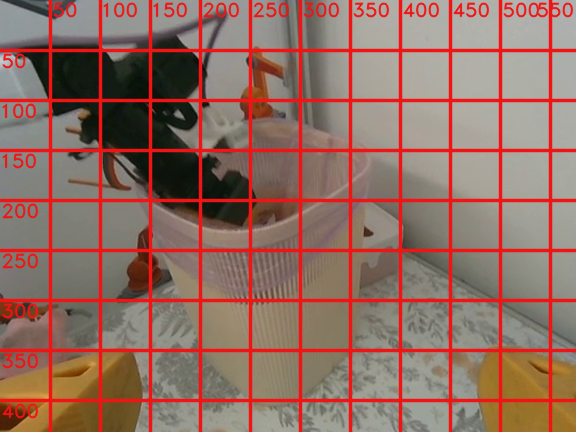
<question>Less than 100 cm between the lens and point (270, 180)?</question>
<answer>Yep.</answer>
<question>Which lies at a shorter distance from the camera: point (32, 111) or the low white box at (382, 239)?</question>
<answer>point (32, 111)</answer>
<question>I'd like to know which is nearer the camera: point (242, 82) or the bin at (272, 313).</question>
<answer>bin at (272, 313)</answer>
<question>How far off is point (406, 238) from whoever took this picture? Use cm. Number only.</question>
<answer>89.2</answer>
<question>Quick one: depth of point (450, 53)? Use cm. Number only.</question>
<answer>65.7</answer>
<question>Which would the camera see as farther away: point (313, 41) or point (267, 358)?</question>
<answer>point (313, 41)</answer>
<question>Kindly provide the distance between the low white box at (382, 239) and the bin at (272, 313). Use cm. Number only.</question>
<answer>31.6</answer>
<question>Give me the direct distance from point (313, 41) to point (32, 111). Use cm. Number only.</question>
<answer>63.7</answer>
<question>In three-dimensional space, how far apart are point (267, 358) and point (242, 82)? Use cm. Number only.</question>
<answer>53.2</answer>
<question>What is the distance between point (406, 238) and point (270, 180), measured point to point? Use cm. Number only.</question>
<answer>37.0</answer>
